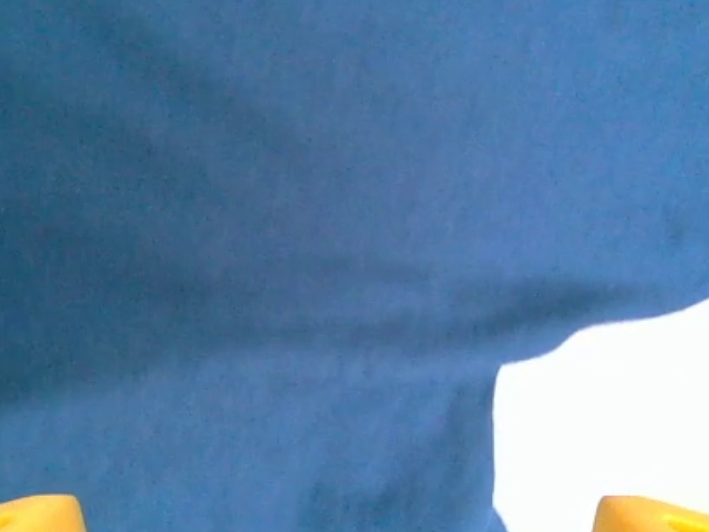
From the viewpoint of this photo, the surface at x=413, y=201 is 186 mm away.
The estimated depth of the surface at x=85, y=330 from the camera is 151 mm.
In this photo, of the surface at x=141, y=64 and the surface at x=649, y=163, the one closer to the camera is the surface at x=141, y=64.
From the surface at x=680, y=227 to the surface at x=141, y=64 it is 171 mm.
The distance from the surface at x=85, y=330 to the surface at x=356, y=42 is 98 mm.
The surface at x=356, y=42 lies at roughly 177 mm from the camera.
